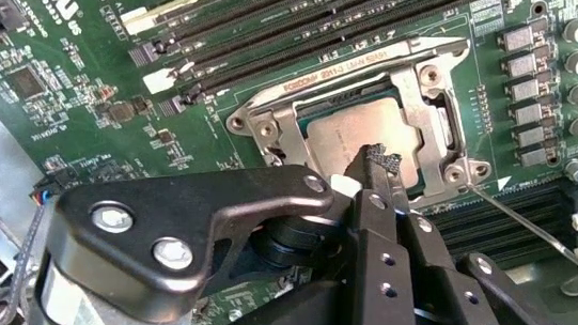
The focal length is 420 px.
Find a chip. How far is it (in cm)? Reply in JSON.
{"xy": [339, 133], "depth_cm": 17.3}
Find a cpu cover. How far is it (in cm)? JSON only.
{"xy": [427, 79], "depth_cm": 16.4}
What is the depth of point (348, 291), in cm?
8.4
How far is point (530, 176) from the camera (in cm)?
19.3
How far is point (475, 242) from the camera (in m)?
0.210
